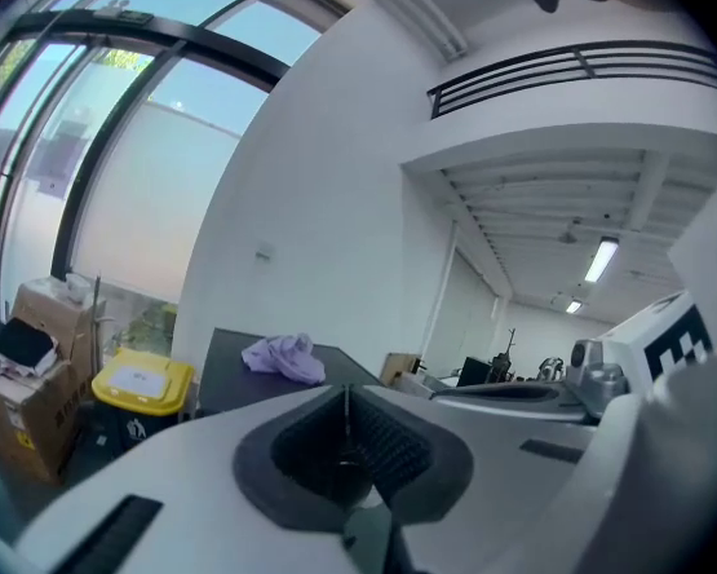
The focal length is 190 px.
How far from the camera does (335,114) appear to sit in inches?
44.12

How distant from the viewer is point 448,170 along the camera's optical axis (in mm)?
1816

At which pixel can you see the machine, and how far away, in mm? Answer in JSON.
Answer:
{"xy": [229, 356], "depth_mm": 490}

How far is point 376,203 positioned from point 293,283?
0.909 meters

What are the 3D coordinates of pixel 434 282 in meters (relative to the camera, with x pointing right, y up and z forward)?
(0.908, 0.056, 2.256)

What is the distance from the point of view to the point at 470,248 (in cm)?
290.8

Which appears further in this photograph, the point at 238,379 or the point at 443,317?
the point at 443,317

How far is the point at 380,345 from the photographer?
1.773 metres

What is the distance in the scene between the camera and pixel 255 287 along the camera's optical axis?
3.336ft

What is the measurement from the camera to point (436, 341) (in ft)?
9.228

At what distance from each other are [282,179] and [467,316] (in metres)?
3.763

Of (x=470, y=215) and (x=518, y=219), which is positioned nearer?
(x=518, y=219)

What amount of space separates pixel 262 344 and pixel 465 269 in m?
3.429

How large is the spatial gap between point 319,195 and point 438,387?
210.9cm

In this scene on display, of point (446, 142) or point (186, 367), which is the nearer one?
point (186, 367)

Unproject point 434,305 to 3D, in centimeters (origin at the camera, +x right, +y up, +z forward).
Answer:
(93.3, -22.6, 231.0)

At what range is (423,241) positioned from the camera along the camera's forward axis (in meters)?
1.978

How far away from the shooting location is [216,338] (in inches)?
22.50
